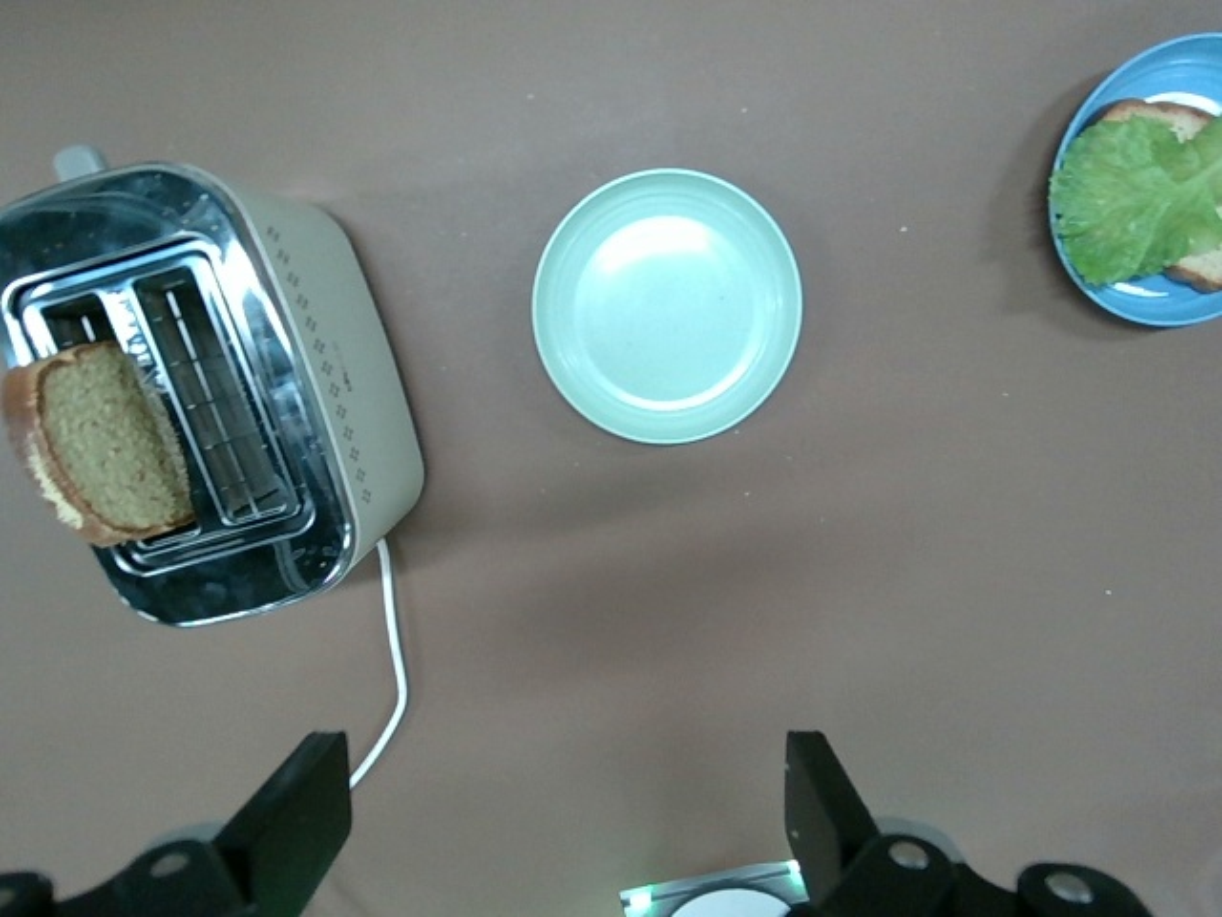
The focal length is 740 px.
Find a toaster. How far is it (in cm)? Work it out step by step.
Pixel: (231, 291)
Endpoints: (118, 169), (307, 595)
Apparent span = √((307 - 118)² + (595 - 169)²) = 466 px
Physical span ≈ 24.6 cm
Depth = focal length · physical span / apparent span = 740 · 24.6 / 466 = 39.1 cm
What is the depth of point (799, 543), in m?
0.612
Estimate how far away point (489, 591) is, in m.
0.620
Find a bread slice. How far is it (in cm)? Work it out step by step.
Pixel: (96, 440)
Endpoints: (60, 353), (133, 539)
Apparent span = √((133 - 60)² + (539 - 353)²) = 200 px
Physical span ≈ 10.3 cm
Depth = focal length · physical span / apparent span = 740 · 10.3 / 200 = 38.1 cm
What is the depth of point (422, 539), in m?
0.610
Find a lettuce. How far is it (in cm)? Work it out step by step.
Pixel: (1135, 195)
Endpoints: (1136, 117), (1136, 276)
Apparent span = 276 - 117 = 159 px
Physical span ≈ 10.8 cm
Depth = focal length · physical span / apparent span = 740 · 10.8 / 159 = 50.3 cm
